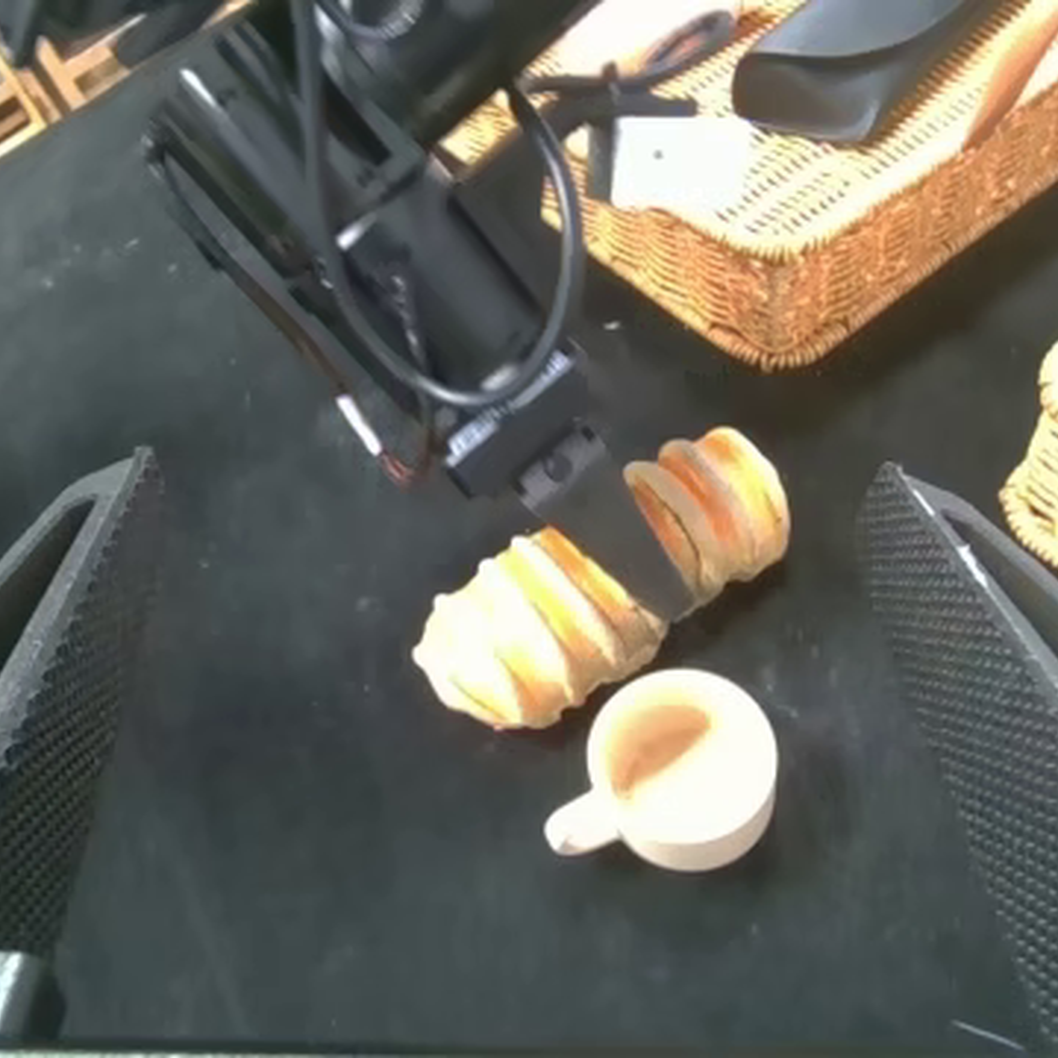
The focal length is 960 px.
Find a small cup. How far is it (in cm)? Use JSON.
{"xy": [686, 753], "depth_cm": 31.6}
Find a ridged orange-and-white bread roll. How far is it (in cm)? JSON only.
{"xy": [542, 633], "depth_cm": 33.2}
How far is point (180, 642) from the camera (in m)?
0.41
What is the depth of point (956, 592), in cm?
10.3
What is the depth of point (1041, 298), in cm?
38.6
